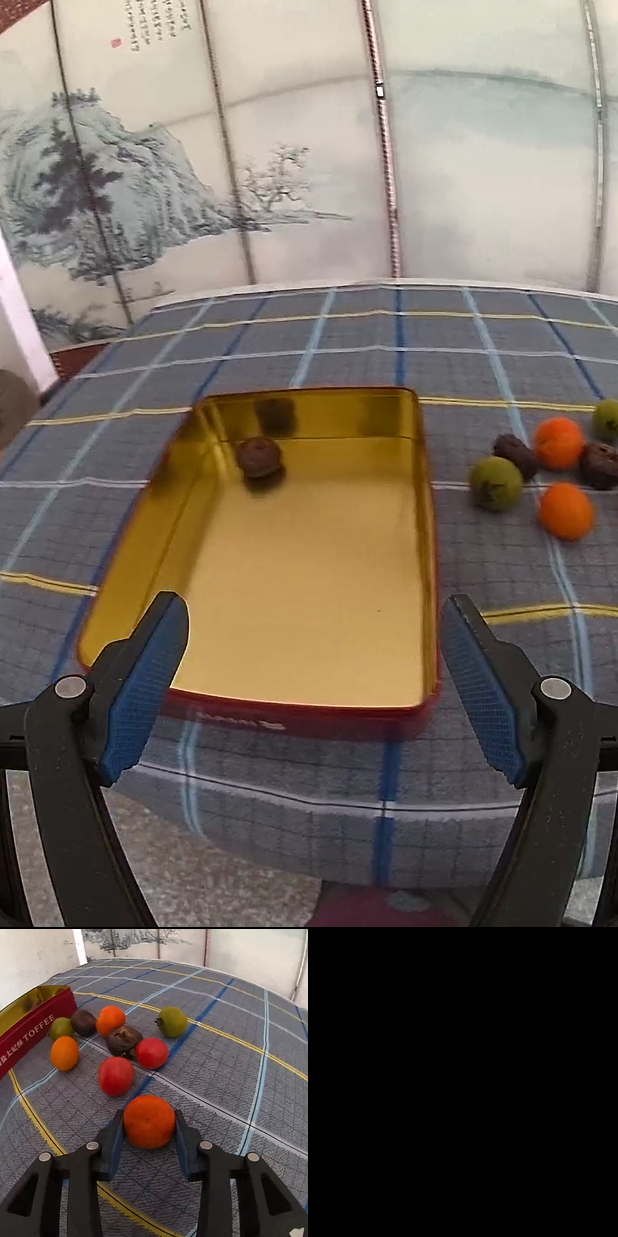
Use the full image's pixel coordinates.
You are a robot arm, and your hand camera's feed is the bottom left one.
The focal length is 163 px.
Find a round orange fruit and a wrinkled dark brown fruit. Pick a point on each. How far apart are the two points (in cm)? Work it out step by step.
Round orange fruit: at (148, 1121), depth ≈ 9.9 cm
Wrinkled dark brown fruit: at (124, 1041), depth ≈ 16.1 cm
Gap in the image plane ≈ 6.7 cm
Depth gap = 16.1 − 9.9 = 6.2 cm
Total distance = √(gap in the image plane² + depth gap²) = √(6.7² + 6.2²) = 9.1 cm
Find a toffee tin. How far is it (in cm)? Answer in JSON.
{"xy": [15, 1046], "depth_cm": 17.6}
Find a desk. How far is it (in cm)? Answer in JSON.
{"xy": [229, 1058], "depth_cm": 16.9}
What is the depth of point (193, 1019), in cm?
21.8
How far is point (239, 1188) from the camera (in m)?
0.056
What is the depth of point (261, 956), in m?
0.464
